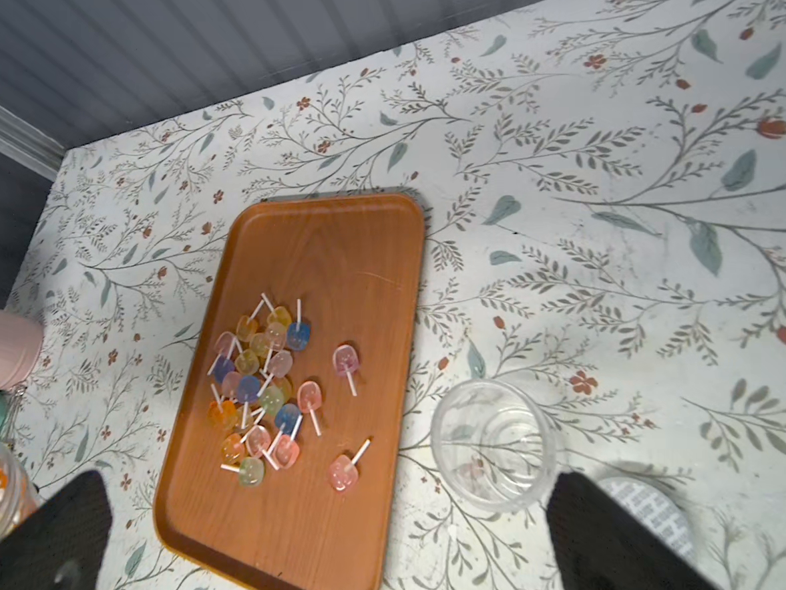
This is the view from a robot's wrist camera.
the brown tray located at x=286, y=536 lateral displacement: Left 3.9 centimeters.
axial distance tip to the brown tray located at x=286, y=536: 15.0 centimeters.
